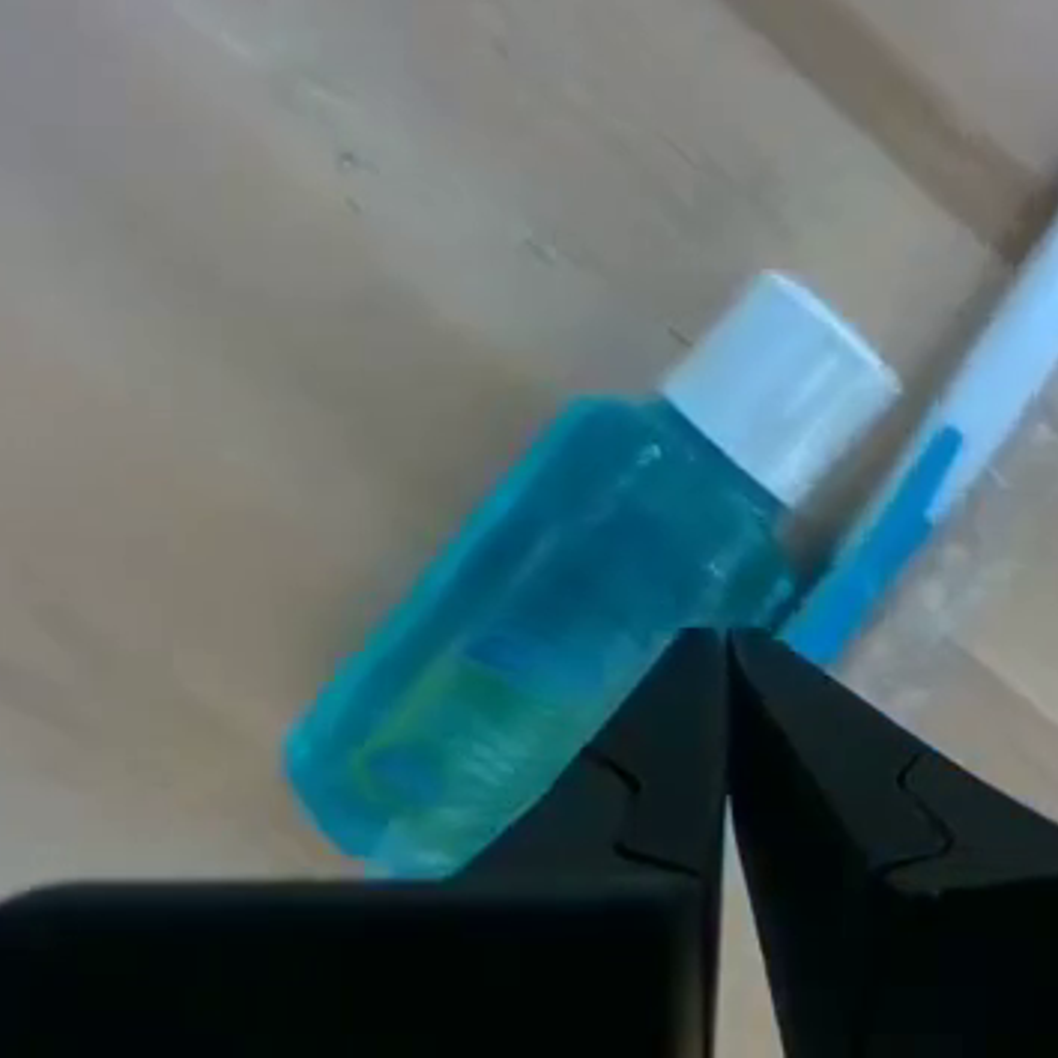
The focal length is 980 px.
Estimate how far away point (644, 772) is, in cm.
7.1
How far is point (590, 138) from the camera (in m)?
0.12
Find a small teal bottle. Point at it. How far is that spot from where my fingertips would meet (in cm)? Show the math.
Where the fingertips would meet: pixel (740, 678), depth ≈ 10.9 cm
Small teal bottle: pixel (614, 551), depth ≈ 12.5 cm
Ahead = object depth - fingertip depth = 12.5 - 10.9 = 1.6 cm
Right of the fingertips ≈ -1.5 cm
Down from the fingertips ≈ -1.3 cm
Straight-line distance = √(ahead² + right² + down²) = √(1.6² + (-1.5)² + (-1.3)²) = 2.5 cm
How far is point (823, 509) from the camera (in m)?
0.14
